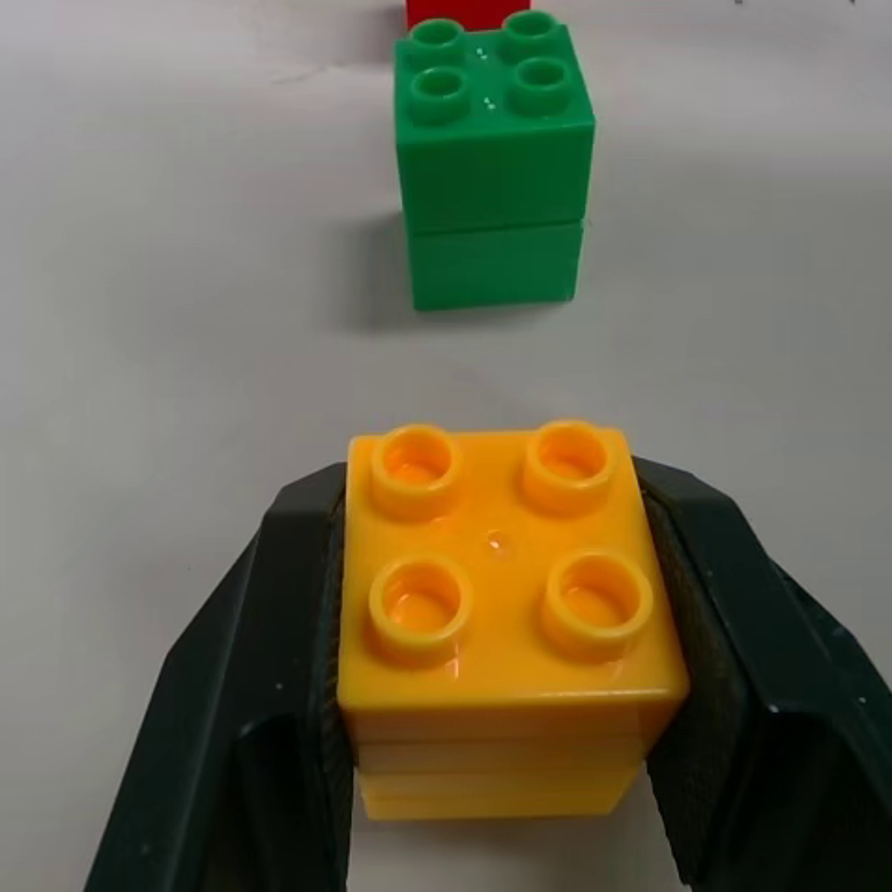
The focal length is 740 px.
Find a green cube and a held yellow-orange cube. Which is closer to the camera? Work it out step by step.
Green cube: pixel (492, 152), depth ≈ 11.1 cm
Held yellow-orange cube: pixel (498, 614), depth ≈ 7.1 cm
Compare the depths: 7.1 < 11.1
Closer: held yellow-orange cube
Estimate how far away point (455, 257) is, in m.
0.13
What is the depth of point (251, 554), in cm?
7.5
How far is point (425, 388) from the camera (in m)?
0.12
